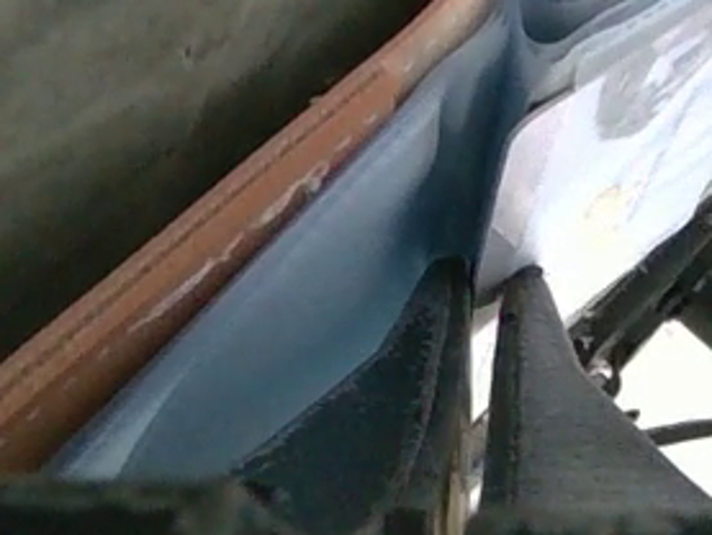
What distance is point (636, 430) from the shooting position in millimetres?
90

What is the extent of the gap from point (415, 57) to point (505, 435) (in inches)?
1.43

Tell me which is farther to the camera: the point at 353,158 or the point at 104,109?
the point at 353,158

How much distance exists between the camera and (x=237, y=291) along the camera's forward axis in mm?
103

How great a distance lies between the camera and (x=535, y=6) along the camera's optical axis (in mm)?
110

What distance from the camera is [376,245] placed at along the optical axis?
11.9 cm

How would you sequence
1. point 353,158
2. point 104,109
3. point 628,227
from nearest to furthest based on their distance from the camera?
point 104,109
point 353,158
point 628,227

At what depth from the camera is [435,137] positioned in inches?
4.51

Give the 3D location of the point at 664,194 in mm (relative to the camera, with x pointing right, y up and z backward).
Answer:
(46, 11, -159)

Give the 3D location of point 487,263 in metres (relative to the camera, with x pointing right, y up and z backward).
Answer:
(0.016, 0.000, -0.132)

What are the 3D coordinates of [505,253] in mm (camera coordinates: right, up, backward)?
(18, 2, -133)

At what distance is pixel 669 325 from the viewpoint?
0.483m

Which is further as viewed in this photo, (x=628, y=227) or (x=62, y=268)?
(x=628, y=227)

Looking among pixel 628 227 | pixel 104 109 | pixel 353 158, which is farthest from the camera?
pixel 628 227

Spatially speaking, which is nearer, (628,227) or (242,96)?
(242,96)

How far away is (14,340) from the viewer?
3.88 inches

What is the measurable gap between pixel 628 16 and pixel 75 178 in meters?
0.055

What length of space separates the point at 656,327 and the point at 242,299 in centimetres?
39.1

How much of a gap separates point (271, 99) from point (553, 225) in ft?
0.166

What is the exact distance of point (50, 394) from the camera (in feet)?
0.316

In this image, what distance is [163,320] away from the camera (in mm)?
101

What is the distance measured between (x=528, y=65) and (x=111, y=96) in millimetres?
45
